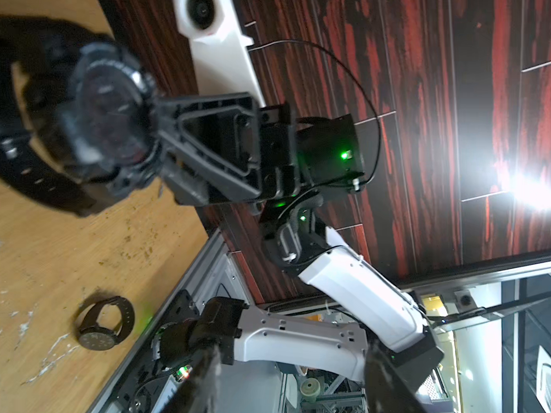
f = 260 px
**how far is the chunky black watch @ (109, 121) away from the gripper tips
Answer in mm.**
99 mm

